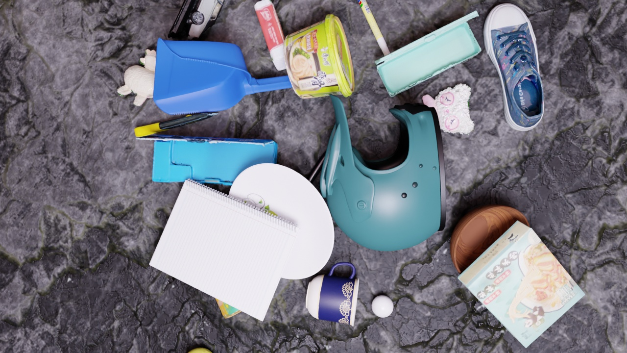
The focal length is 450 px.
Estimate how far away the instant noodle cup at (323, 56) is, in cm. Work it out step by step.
Edge pixels: (327, 14), (327, 95)
Physical span ≈ 14.7 cm
Span in the image = 95 - 14 = 81 px
Distance from the camera = focal length * physical span / span in the image = 450 * 14.7 / 81 = 81.7 cm
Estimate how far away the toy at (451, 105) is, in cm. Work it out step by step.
Edge pixels: (422, 99), (469, 99)
Physical span ≈ 8.8 cm
Span in the image = 469 - 422 = 47 px
Distance from the camera = focal length * physical span / span in the image = 450 * 8.8 / 47 = 84.3 cm
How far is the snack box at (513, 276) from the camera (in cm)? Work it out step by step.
Edge pixels: (488, 247), (557, 320)
Physical span ≈ 17.4 cm
Span in the image = sqrt((557 - 488)^2 + (320 - 247)^2) = 100 px
Distance from the camera = focal length * physical span / span in the image = 450 * 17.4 / 100 = 78.3 cm
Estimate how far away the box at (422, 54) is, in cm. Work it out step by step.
Edge pixels: (376, 65), (478, 15)
Physical span ≈ 20.6 cm
Span in the image = sqrt((478 - 376)^2 + (65 - 15)^2) = 114 px
Distance from the camera = focal length * physical span / span in the image = 450 * 20.6 / 114 = 81.3 cm
